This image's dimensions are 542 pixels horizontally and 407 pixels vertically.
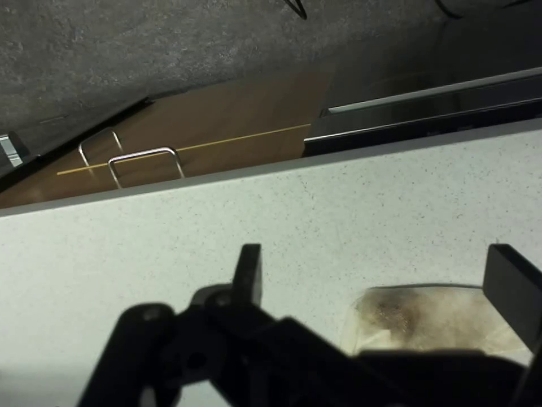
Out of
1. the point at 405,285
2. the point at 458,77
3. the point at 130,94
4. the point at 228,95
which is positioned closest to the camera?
the point at 405,285

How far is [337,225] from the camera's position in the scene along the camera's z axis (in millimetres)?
419

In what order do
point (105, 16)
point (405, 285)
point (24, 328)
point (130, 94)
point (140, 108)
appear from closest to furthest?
point (405, 285) → point (24, 328) → point (140, 108) → point (105, 16) → point (130, 94)

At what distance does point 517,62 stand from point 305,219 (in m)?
0.331

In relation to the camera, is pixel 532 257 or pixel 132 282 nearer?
pixel 532 257

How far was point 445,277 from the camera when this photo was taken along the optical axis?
16.58 inches

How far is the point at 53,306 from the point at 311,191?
0.411m

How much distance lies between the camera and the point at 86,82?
1.390m

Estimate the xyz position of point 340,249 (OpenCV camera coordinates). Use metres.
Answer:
(0.074, 0.049, 0.433)

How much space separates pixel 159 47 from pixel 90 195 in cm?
91.4

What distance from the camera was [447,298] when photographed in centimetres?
41.0

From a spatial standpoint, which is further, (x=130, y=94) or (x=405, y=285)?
(x=130, y=94)

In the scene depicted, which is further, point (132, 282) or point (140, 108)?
point (140, 108)

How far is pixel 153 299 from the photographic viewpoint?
533mm

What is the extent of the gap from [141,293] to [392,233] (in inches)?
12.63

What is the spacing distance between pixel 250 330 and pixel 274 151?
0.412m

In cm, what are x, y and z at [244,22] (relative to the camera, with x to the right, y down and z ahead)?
(-7.5, -51.5, 118.5)

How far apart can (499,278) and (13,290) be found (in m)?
0.627

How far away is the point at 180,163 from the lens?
1.827 ft

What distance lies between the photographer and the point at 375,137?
0.422 m

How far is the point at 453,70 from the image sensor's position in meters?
0.532

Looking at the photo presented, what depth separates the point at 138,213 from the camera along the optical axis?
18.51 inches

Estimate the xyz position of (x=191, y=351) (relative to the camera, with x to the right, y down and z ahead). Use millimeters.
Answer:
(-22, 40, 114)
